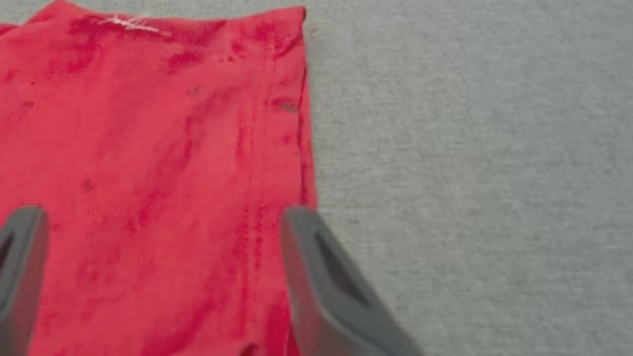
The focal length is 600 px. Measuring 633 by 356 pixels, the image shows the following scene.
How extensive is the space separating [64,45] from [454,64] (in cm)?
17.1

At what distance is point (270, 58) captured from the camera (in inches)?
10.30

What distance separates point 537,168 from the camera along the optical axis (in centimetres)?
23.5

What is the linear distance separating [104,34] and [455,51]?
15.6cm

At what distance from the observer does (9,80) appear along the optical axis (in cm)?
23.7

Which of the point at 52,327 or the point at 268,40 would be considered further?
the point at 268,40

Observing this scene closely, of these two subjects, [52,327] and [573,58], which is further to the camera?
[573,58]

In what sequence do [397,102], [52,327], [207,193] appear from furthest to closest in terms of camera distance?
1. [397,102]
2. [207,193]
3. [52,327]

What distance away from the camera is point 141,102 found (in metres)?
0.232

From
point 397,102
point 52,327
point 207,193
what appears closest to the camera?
point 52,327

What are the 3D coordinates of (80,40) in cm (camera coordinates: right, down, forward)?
(-10.5, -6.3, 25.2)

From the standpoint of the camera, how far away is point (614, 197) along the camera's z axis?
22.9cm

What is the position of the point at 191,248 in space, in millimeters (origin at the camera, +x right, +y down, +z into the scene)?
(-40, 23, 187)

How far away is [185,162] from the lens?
0.212 meters

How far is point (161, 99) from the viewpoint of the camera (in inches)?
9.23

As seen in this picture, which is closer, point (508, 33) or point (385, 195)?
point (385, 195)

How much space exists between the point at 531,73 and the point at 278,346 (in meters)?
0.172

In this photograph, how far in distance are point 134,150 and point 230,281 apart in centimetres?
6.7

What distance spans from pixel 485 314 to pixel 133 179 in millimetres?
120

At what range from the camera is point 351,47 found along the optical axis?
10.93 inches

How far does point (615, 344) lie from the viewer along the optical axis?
0.623ft

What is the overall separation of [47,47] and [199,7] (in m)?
0.082

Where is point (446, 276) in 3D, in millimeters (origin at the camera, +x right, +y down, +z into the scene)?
(38, 31, 198)
